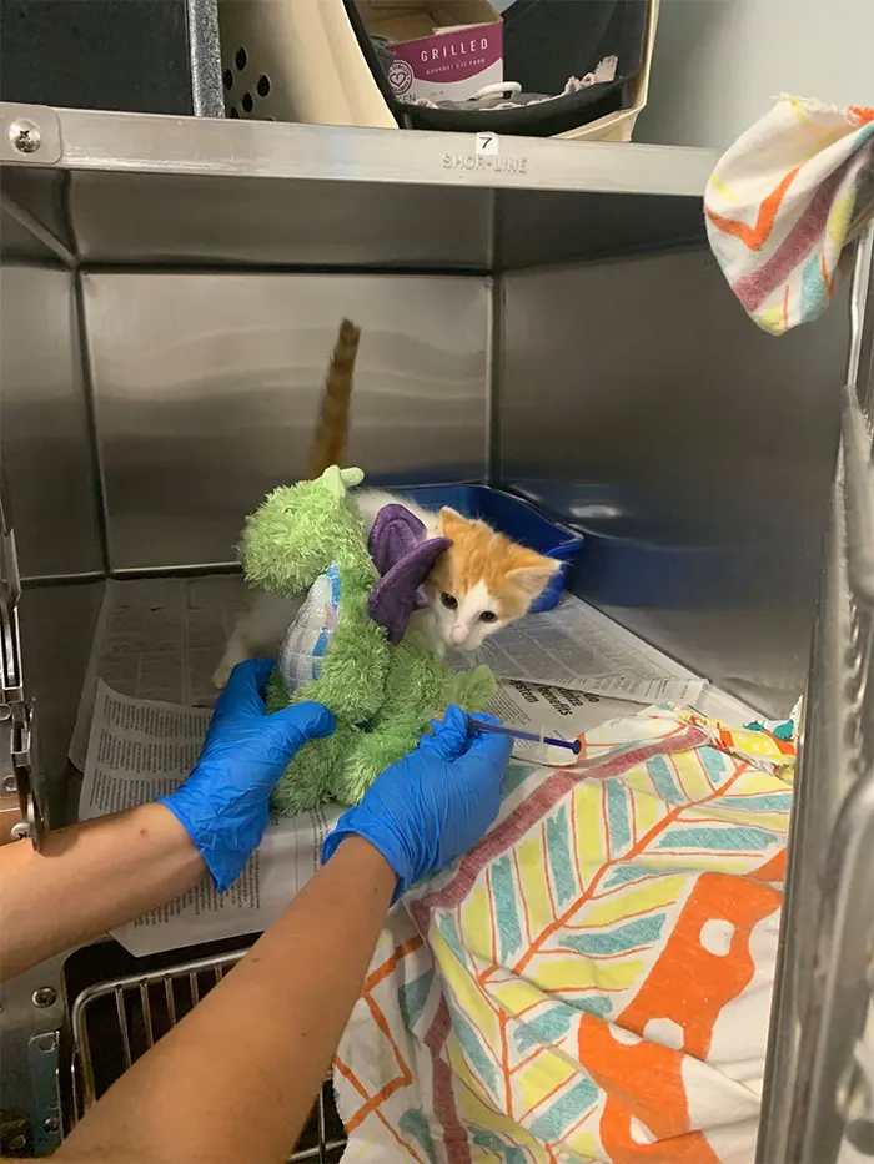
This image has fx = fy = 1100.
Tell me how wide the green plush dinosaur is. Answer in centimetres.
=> 15.4 centimeters
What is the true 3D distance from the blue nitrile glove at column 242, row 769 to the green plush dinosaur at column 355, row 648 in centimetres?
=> 12.1 centimeters
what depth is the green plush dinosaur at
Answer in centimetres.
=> 78.3 centimeters
